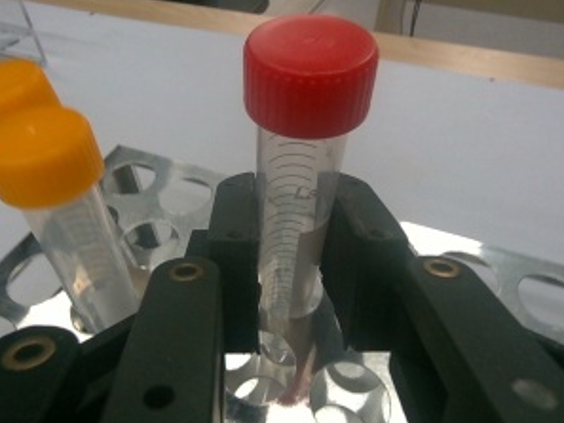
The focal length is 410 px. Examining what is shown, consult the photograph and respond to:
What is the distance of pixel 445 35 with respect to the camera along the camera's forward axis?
6.251 ft

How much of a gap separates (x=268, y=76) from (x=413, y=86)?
0.303 m

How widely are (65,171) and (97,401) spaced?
41 mm

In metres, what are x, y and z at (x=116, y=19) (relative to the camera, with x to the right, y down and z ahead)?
(-0.172, -0.199, 0.417)

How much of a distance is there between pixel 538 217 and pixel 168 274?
9.27 inches

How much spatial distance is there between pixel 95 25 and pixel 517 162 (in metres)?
0.398

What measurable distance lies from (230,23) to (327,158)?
17.23 inches

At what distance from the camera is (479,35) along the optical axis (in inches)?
74.71

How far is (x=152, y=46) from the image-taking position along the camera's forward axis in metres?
0.378

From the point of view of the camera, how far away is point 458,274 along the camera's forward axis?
0.246ft

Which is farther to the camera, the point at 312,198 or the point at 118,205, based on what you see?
the point at 118,205

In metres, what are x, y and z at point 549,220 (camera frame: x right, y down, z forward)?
(0.149, 0.005, 0.238)

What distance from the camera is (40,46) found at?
1.123 feet

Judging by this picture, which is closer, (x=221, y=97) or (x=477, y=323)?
(x=477, y=323)

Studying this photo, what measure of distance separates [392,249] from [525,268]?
69 millimetres

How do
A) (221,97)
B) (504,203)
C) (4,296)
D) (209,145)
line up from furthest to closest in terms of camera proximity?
1. (221,97)
2. (209,145)
3. (504,203)
4. (4,296)

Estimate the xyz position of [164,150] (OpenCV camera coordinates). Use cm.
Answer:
(-8.0, -4.1, 27.4)

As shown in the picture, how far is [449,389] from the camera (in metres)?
0.059

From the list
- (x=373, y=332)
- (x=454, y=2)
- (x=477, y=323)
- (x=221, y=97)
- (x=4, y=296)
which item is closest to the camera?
(x=477, y=323)

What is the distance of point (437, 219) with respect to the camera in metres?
0.237

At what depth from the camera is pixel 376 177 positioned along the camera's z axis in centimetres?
26.0

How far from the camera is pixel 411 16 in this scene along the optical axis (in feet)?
4.544

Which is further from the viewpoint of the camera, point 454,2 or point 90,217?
point 454,2
